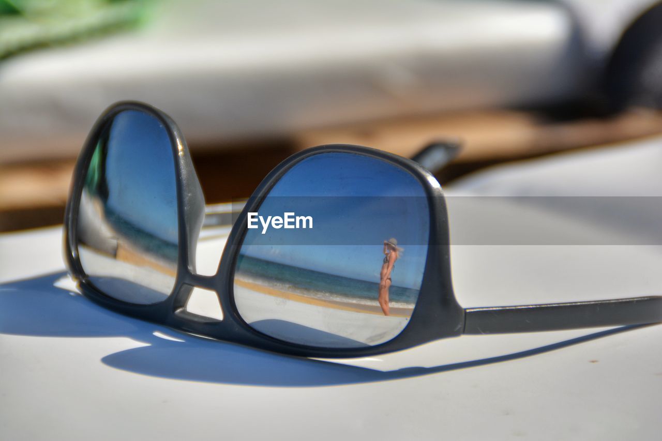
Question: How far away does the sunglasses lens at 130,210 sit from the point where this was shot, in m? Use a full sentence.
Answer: The sunglasses lens at 130,210 lies at roughly 0.248 meters from the camera.

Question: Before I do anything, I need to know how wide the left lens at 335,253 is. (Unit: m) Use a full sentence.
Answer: A gripper closing on the left lens at 335,253 needs an opening of about 0.049 meters.

